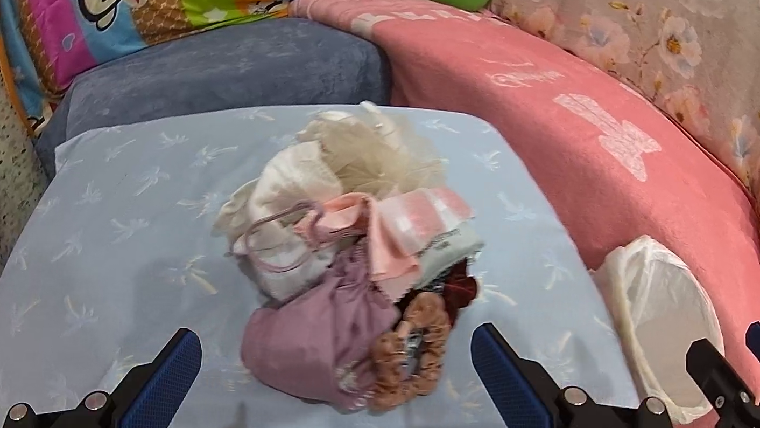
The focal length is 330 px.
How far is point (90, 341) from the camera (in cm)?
20.6
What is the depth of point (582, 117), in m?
0.416
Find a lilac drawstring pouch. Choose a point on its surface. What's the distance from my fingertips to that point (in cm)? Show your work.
Where the fingertips would meet: pixel (336, 318), depth: about 13.1 cm
Lilac drawstring pouch: pixel (307, 348), depth: about 17.4 cm
Ahead = object depth - fingertip depth = 17.4 - 13.1 = 4.3 cm
Right of the fingertips: about -1.6 cm
Down from the fingertips: about 2.9 cm
Distance = sqrt(ahead^2 + right^2 + down^2) = sqrt(4.3^2 + (-1.6)^2 + 2.9^2) = 5.4 cm
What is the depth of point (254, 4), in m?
0.776
